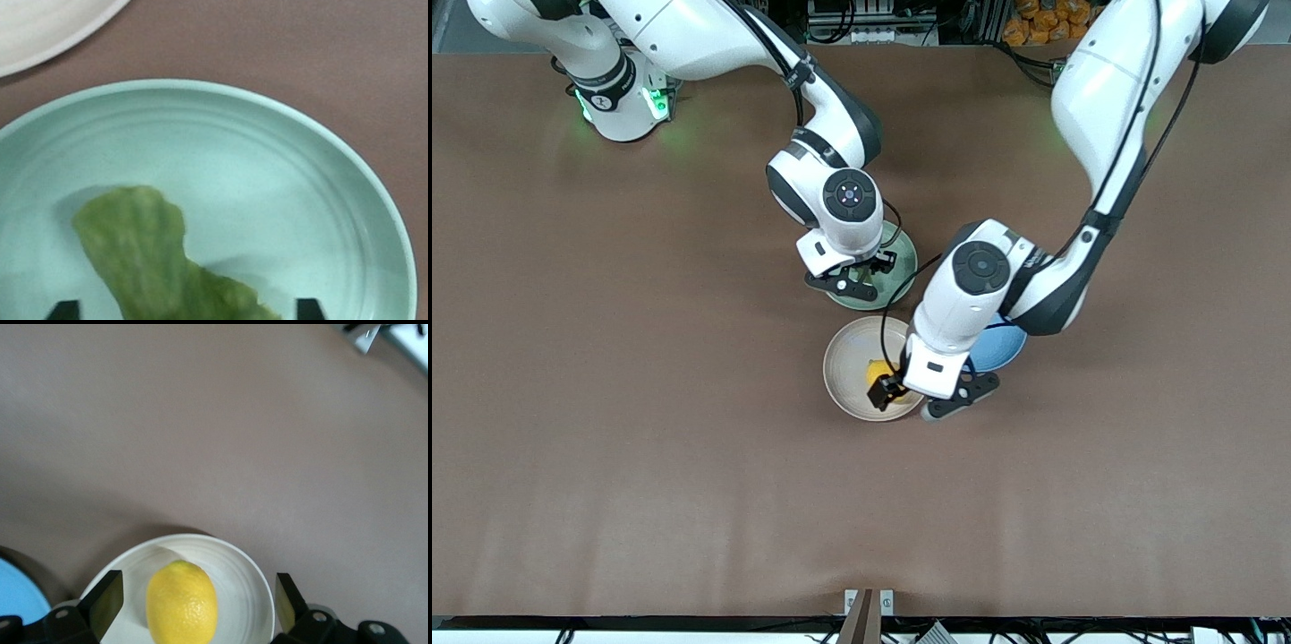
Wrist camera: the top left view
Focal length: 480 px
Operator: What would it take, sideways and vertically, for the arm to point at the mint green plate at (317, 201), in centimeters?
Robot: 5 to the right / 3 up
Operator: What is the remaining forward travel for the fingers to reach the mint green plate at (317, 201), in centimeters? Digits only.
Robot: 4
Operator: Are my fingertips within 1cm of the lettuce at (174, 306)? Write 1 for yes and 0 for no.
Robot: 0
